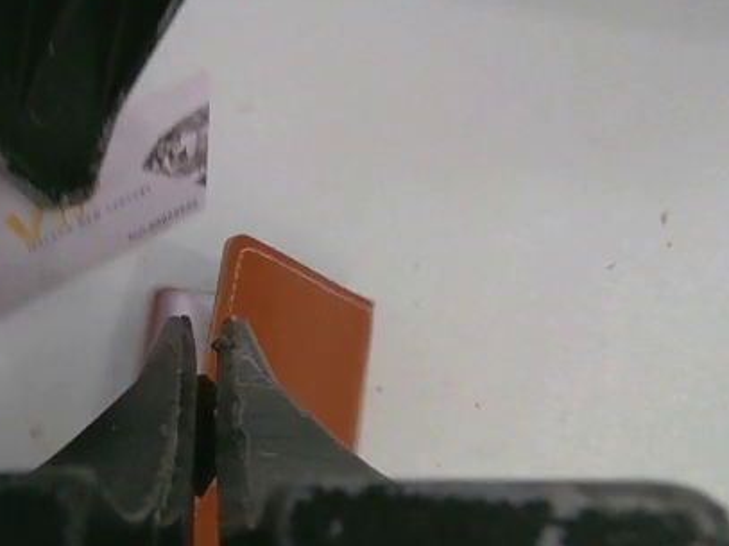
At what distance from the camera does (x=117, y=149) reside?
0.620ft

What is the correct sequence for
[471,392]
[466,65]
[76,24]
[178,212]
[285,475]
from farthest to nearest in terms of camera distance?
1. [466,65]
2. [471,392]
3. [178,212]
4. [76,24]
5. [285,475]

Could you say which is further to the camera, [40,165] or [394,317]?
[394,317]

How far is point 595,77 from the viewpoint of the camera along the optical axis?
29.6 centimetres

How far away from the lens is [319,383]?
0.237 meters

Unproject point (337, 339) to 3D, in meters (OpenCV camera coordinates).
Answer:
(-0.010, 0.021, 0.247)

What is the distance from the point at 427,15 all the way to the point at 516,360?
0.133m

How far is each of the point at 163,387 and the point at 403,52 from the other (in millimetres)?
222

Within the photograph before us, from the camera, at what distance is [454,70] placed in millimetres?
296

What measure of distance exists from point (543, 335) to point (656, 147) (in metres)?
0.078

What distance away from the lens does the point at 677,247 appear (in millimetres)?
286

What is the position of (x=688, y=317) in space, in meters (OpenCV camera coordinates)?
(0.106, 0.014, 0.282)

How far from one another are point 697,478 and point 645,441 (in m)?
0.019

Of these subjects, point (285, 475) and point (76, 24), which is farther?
point (76, 24)

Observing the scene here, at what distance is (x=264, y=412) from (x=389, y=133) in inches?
8.20

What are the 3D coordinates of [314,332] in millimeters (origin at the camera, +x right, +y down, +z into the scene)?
(-16, 18, 235)

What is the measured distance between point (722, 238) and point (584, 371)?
65 mm

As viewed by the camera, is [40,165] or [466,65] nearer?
[40,165]

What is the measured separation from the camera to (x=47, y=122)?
151 mm

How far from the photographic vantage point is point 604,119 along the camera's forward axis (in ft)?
0.962

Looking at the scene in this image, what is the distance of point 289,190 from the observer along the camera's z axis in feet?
0.939

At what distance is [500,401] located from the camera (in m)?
0.275

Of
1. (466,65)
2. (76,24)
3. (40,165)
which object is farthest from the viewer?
(466,65)
